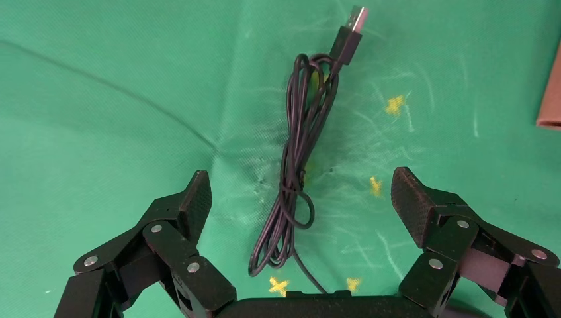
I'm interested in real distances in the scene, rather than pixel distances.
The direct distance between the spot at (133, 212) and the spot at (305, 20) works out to 0.156 m.
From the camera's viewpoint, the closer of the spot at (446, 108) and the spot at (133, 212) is the spot at (133, 212).
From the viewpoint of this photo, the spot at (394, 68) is 0.192 m away.
